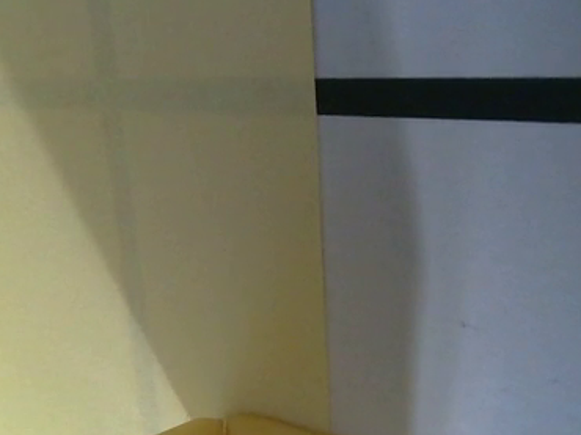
which farther the spot at (278, 319) vs the spot at (30, 291)	the spot at (30, 291)
which farther the spot at (151, 405) vs the spot at (278, 212)	the spot at (151, 405)
which farther the spot at (36, 355) vs the spot at (256, 231)	the spot at (36, 355)
